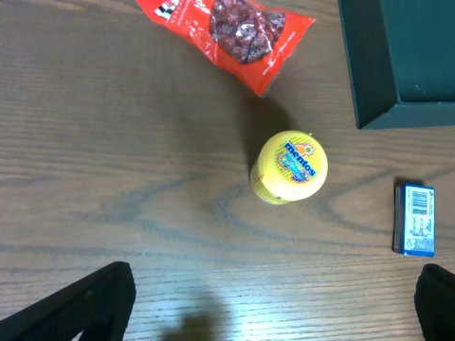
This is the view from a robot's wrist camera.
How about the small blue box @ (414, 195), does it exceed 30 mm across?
Yes.
